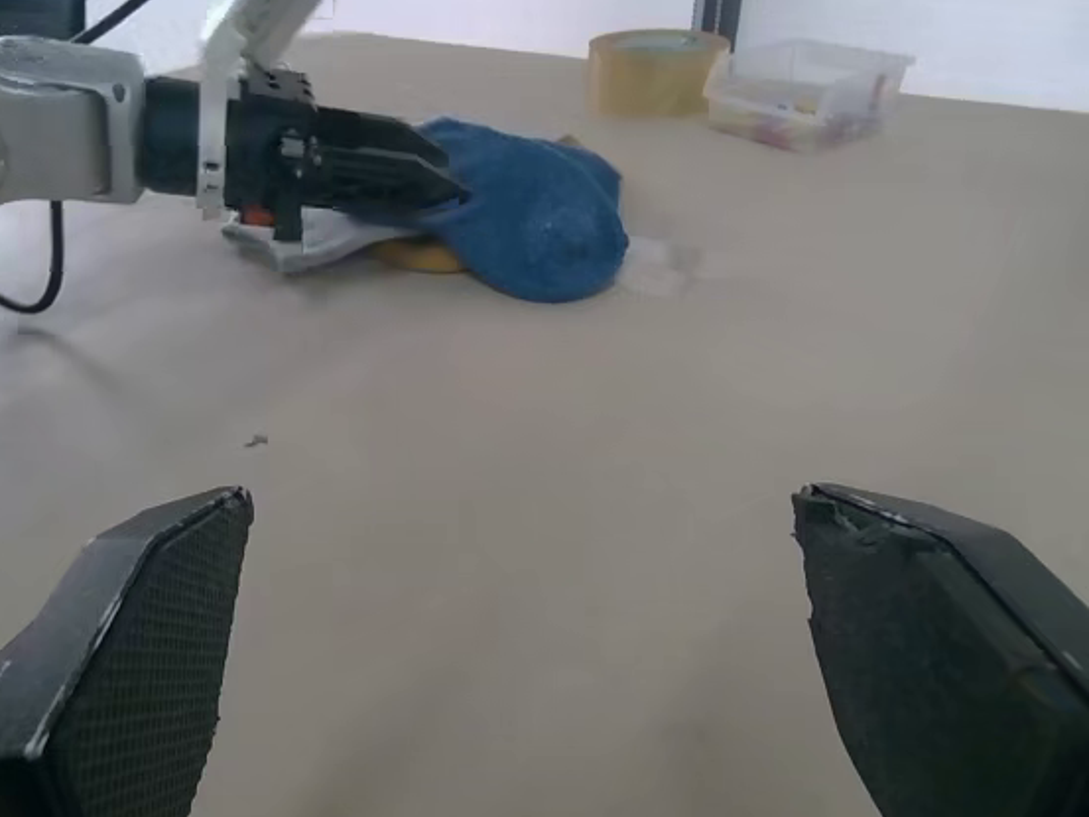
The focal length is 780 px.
Not the length, the width: how wide is the tape roll at [648, 73]? A rough figure will do.
approximately 96 millimeters
